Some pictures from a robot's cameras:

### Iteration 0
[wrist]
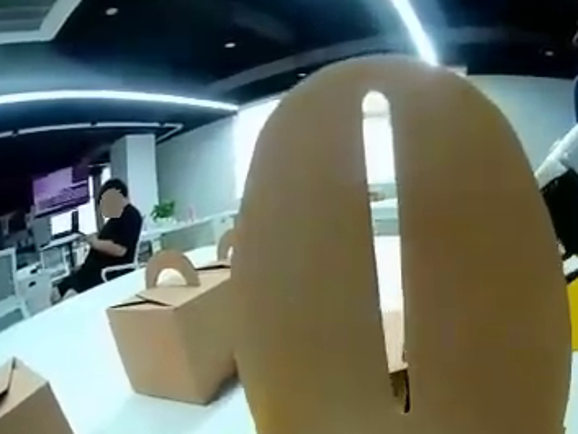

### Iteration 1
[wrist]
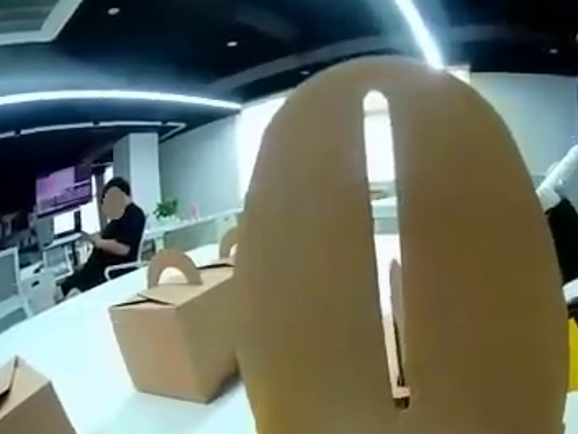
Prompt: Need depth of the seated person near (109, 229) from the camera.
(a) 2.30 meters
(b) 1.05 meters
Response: a

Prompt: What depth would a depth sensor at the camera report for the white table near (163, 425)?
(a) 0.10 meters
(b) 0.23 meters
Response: b

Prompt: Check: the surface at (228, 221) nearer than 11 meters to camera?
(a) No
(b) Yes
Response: b

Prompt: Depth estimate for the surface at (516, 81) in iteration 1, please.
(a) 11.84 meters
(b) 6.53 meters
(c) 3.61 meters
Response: c

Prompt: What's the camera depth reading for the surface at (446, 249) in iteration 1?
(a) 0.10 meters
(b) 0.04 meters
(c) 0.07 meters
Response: c

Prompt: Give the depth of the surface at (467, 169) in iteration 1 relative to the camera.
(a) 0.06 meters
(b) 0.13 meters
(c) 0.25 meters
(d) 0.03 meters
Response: a

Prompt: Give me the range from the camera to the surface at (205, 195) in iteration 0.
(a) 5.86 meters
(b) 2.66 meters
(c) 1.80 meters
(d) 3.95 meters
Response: a

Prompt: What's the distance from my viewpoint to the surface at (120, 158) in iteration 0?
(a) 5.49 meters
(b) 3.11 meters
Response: a

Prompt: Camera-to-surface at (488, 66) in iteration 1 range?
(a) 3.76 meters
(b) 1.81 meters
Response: a

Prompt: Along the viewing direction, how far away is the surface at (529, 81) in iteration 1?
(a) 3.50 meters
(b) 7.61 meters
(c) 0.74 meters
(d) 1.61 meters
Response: a

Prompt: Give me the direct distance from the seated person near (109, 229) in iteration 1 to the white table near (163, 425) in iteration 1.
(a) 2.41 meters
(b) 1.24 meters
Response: a

